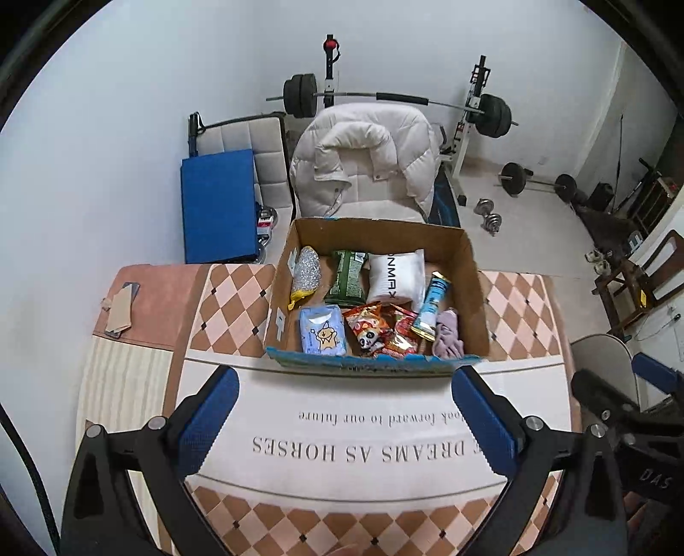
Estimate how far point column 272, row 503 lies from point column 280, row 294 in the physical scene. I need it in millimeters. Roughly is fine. 365 mm.
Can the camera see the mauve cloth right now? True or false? True.
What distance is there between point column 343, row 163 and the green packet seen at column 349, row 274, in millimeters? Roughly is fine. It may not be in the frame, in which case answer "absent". 641 mm.
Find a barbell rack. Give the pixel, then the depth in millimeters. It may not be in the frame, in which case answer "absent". column 399, row 99, 1308 mm
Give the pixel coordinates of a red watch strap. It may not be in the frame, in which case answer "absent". absent
